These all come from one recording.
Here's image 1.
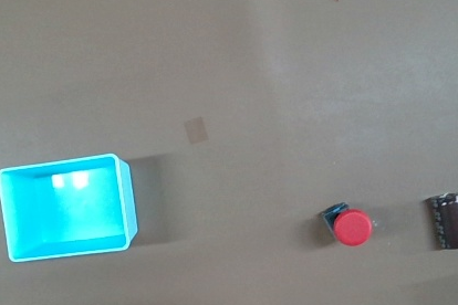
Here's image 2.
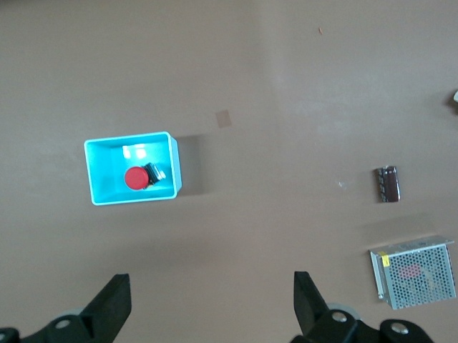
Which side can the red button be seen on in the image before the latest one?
Right.
